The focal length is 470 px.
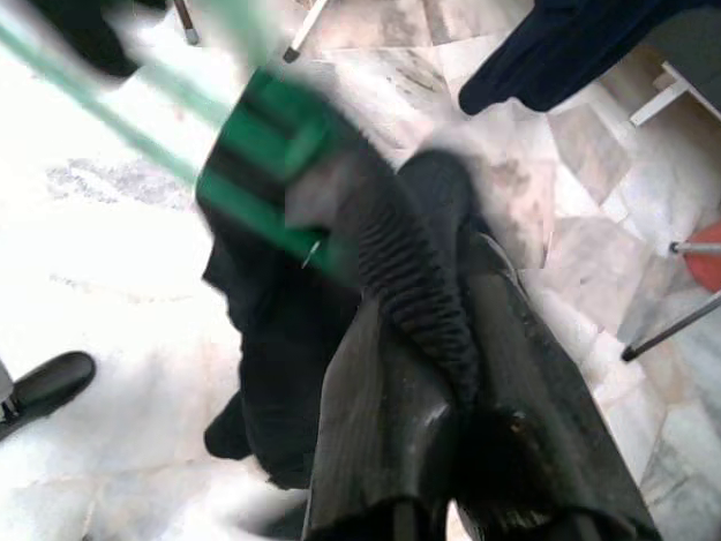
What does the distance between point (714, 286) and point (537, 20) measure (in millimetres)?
766

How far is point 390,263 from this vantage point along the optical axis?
0.066 m

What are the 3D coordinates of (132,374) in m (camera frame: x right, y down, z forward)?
(-0.358, 0.163, 0.725)

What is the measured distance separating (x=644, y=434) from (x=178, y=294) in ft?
3.140

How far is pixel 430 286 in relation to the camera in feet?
0.206

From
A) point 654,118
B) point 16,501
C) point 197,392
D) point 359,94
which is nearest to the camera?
point 16,501

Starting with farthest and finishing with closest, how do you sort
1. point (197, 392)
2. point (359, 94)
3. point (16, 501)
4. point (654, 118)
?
point (654, 118), point (359, 94), point (197, 392), point (16, 501)

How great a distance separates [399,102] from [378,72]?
88 mm

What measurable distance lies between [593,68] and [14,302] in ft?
3.548

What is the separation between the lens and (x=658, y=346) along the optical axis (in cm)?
103.6

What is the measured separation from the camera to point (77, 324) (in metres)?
0.717

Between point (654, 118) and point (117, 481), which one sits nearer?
point (117, 481)

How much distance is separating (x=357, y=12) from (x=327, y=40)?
0.426 ft

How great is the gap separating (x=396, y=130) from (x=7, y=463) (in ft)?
2.890

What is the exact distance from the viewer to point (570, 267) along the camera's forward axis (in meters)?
1.034

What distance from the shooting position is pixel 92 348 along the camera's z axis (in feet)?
2.332

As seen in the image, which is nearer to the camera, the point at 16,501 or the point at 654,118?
the point at 16,501

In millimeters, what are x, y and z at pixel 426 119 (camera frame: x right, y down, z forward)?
(149, -344, 1050)

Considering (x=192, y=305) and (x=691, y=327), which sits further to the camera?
(x=691, y=327)

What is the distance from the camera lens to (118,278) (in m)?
0.766

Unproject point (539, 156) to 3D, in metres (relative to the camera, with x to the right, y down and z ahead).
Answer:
(0.431, -0.276, 1.114)

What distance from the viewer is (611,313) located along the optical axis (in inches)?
40.38

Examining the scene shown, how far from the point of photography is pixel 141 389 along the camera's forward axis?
0.723m
